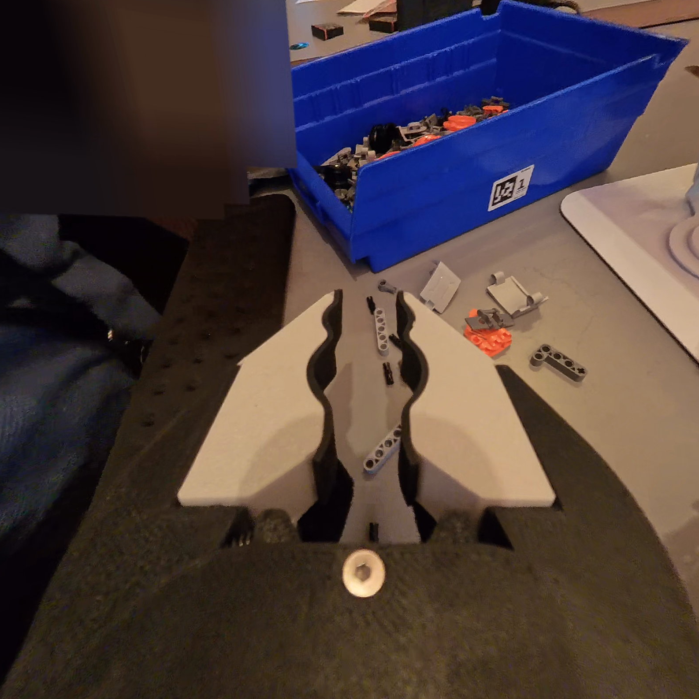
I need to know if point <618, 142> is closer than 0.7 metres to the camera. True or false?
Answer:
true
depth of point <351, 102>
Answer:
37 centimetres
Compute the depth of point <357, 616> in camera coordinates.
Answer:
5 centimetres
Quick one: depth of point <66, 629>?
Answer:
5 centimetres
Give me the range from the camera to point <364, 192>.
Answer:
22 centimetres
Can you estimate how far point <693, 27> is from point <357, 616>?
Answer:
84 centimetres
